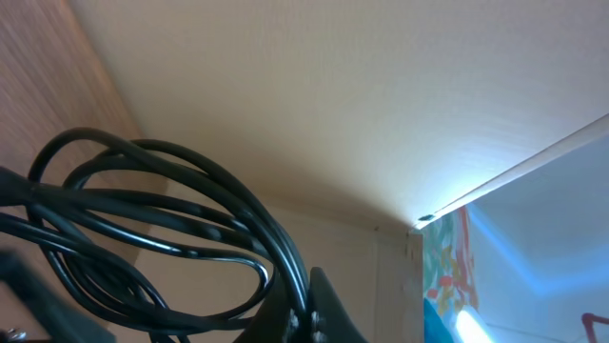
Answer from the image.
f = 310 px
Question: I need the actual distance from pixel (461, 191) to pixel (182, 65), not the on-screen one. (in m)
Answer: 0.574

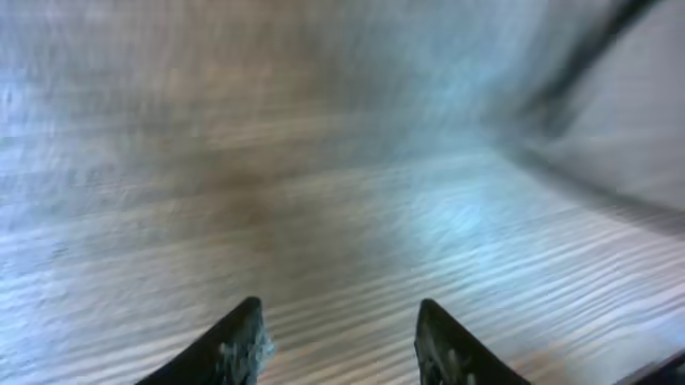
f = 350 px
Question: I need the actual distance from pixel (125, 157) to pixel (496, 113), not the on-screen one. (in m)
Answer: 0.125

